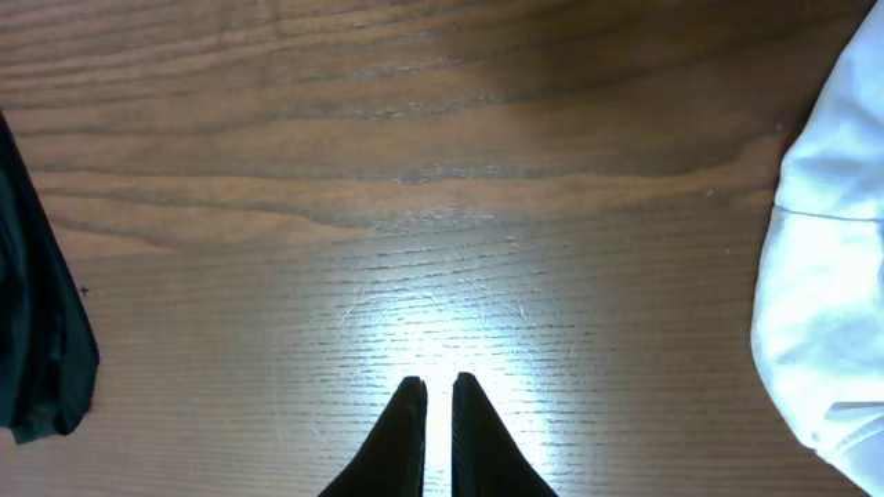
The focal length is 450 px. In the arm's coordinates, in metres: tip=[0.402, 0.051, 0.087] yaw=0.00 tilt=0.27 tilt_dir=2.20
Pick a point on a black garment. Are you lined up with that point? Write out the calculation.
Black garment: pixel (47, 343)
Where the gripper would land: (475, 280)
Offset right in the picture: about -0.224 m
Offset up in the picture: about -0.046 m
Picture right, in the arm's axes = (cos(yaw), sin(yaw)) = (cos(0.00), sin(0.00)) = (1.000, 0.000)
Picture up, in the arm's axes = (-sin(yaw), cos(yaw)) = (0.000, 1.000)
Move = offset right * picture right + offset up * picture up = -0.224 * (1.000, 0.000) + (-0.046) * (0.000, 1.000) = (-0.224, -0.046) m
New position = tip + move = (0.402, 0.051) + (-0.224, -0.046) = (0.178, 0.005) m
Length of the move = sqrt((-0.224)^2 + (-0.046)^2) = 0.229 m
Lined up (within 0.02 m)? 0.229 >= 0.02, so no
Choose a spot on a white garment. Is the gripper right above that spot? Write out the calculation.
White garment: pixel (818, 323)
Where the gripper would land: (475, 280)
Offset right in the picture: about 0.125 m
Offset up in the picture: about -0.006 m
Picture right, in the arm's axes = (cos(yaw), sin(yaw)) = (cos(0.00), sin(0.00)) = (1.000, 0.000)
Picture up, in the arm's axes = (-sin(yaw), cos(yaw)) = (0.000, 1.000)
Move = offset right * picture right + offset up * picture up = 0.125 * (1.000, 0.000) + (-0.006) * (0.000, 1.000) = (0.125, -0.006) m
New position = tip + move = (0.402, 0.051) + (0.125, -0.006) = (0.527, 0.045) m
Length of the move = sqrt(0.125^2 + (-0.006)^2) = 0.125 m
Lined up (within 0.02 m)? 0.125 >= 0.02, so no
